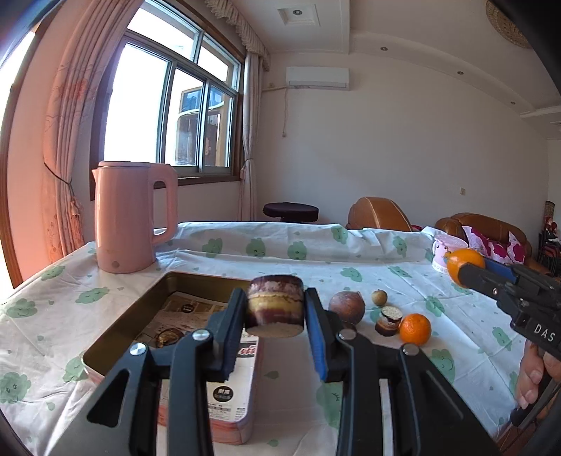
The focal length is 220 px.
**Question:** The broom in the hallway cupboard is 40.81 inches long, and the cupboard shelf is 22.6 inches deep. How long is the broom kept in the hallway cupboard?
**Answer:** The broom is 40.81 inches long.

**Question:** The spot at pixel (x=269, y=150): less than 1 m from camera? Yes or no?
**Answer:** No.

**Question:** Could you estimate how far the stubby purple-banded fruit chunk at (x=275, y=305) is from the camera in metres?
**Answer:** 0.10 m.

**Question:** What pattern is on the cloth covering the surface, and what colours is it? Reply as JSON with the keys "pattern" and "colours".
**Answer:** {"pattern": "floral or leafy clusters", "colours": ["white", "green"]}

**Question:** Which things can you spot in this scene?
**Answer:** I can spot a pink jug, an open box, several round fruit-like items, a patterned cloth, black grippers, a window with curtains, a wall-mounted air conditioner, a dark stool and brown seats.

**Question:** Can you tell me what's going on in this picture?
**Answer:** Black gripper fingers hold a brown and cream banded chunk above a white and green patterned cloth, with a pink jug, an open box and some round fruit-like items around it in a bright room.

